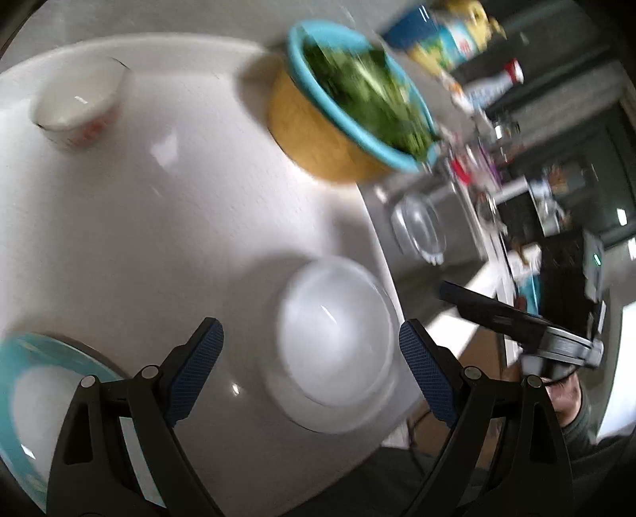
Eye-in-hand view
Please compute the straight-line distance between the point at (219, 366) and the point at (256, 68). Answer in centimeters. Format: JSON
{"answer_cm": 36.0}

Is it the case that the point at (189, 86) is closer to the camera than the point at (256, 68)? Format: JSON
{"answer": true}

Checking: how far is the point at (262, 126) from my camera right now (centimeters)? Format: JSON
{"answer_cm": 26.9}

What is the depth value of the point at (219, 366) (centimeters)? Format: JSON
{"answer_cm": 17.3}

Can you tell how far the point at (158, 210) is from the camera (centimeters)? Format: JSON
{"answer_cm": 17.6}

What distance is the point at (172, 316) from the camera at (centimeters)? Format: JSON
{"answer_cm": 16.3}

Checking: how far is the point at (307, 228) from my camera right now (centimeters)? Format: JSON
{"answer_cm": 26.3}

